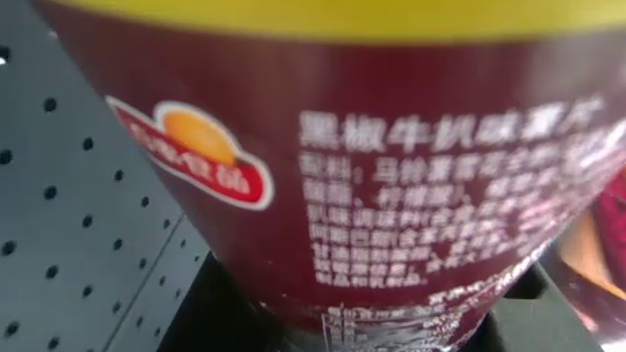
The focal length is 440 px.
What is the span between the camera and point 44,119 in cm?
16.1

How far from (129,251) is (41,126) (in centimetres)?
8.1

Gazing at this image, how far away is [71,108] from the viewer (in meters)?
0.171

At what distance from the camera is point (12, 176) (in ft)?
0.507

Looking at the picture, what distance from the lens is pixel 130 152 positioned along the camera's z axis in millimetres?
207

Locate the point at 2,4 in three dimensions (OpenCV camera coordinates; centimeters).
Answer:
(-9.6, -5.3, 13.9)

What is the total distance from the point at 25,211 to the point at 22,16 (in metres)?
0.068

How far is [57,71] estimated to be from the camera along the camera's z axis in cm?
16.2

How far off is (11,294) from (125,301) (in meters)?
0.067

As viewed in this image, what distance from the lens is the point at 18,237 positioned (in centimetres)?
16.2

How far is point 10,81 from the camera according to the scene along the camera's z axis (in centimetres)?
14.6

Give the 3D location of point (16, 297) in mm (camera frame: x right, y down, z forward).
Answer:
(-111, 46, 167)

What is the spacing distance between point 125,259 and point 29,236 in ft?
0.190

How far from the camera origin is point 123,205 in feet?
0.690

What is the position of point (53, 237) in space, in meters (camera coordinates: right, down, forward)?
(-0.103, 0.024, 0.176)

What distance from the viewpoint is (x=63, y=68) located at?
16.4 centimetres
